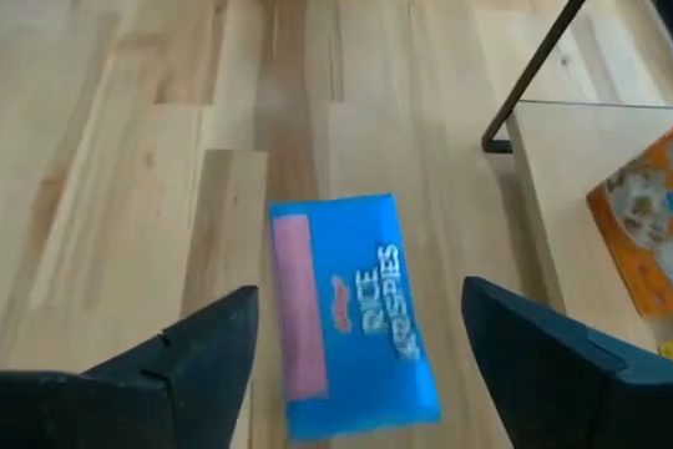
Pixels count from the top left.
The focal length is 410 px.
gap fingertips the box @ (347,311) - 1.2 centimeters.
